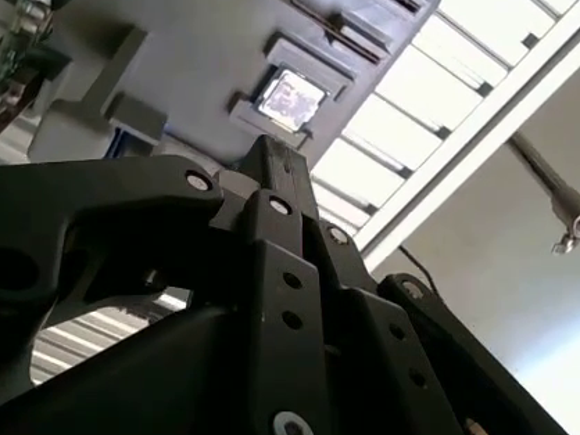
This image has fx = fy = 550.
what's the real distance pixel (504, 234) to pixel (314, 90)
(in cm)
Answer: 128.1 cm
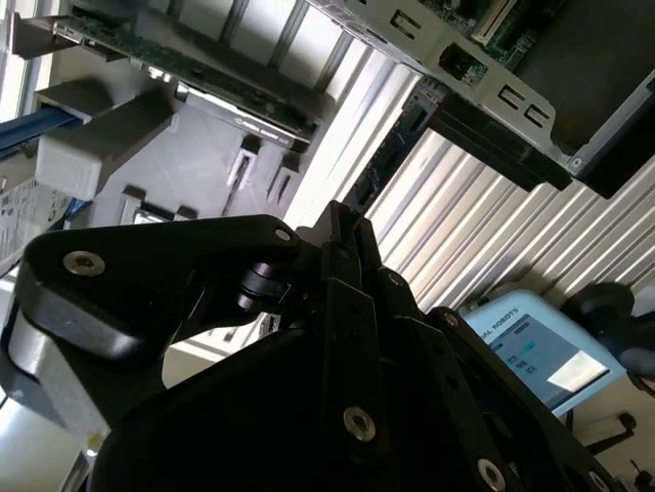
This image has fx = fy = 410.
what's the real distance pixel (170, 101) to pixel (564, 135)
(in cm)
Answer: 27.7 cm
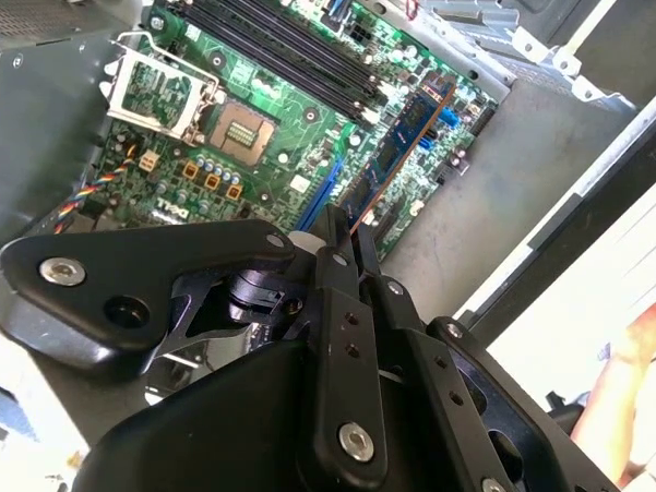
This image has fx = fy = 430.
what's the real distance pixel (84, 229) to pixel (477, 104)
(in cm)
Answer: 31.3 cm
